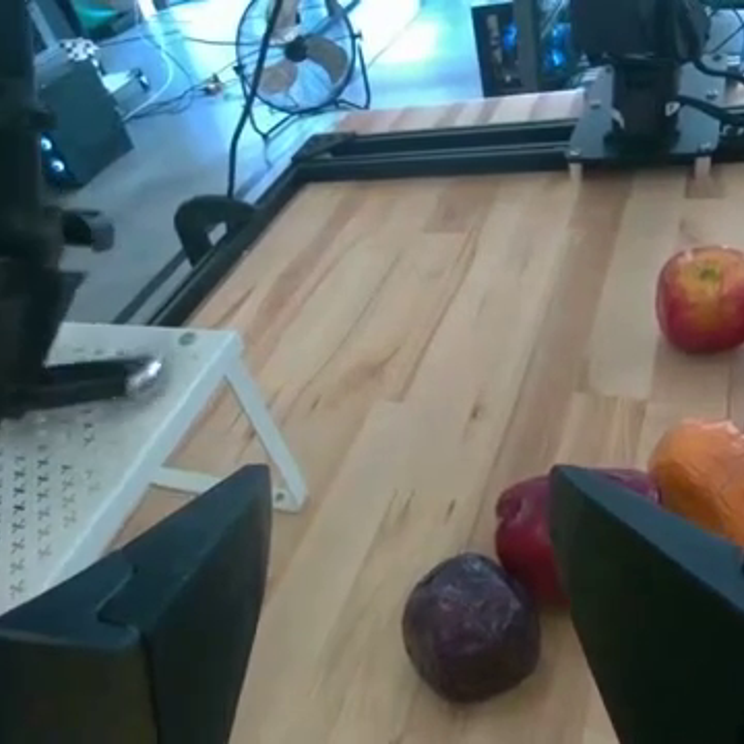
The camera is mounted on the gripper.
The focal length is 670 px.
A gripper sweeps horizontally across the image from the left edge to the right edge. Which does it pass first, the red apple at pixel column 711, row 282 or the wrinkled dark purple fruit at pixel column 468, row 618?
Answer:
The wrinkled dark purple fruit.
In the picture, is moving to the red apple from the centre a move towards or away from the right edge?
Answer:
Towards.
